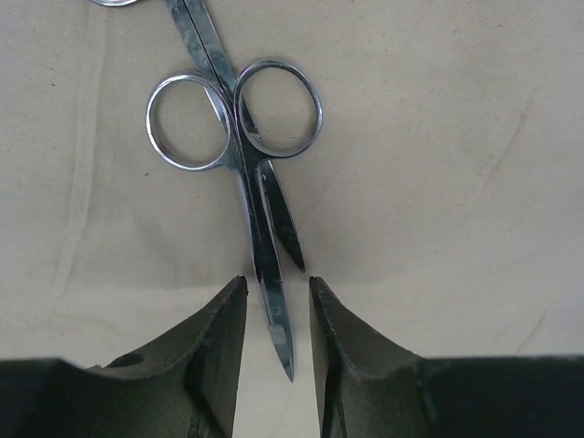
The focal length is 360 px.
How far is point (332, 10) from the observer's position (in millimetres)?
103

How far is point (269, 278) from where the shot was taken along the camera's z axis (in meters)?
0.153

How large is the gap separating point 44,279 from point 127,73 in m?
0.094

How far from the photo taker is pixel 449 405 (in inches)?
1.21

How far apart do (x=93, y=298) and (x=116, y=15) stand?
0.365 feet

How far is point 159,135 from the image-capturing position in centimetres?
11.9

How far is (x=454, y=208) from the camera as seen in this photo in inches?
5.57

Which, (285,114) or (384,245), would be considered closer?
(285,114)

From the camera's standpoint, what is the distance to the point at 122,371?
0.204 ft

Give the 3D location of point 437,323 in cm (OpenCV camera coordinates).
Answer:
(7.2, 5.2, 17.7)

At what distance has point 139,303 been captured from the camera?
0.158 metres

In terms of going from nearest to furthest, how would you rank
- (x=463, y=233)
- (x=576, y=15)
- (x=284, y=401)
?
1. (x=576, y=15)
2. (x=463, y=233)
3. (x=284, y=401)

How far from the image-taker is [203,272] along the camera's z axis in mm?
151

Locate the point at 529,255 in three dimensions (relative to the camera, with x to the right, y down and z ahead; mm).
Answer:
(105, 16, 157)

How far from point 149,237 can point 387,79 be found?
0.102m

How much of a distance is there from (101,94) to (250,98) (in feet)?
0.149

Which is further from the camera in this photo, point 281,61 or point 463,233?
point 463,233

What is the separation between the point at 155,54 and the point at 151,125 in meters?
0.021

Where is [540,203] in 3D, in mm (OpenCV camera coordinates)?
(100, -6, 143)

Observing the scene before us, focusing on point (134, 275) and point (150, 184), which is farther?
point (134, 275)

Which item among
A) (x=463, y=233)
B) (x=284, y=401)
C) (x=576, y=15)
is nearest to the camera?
(x=576, y=15)

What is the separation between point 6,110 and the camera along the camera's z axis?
0.369ft

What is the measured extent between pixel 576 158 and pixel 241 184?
4.92 inches
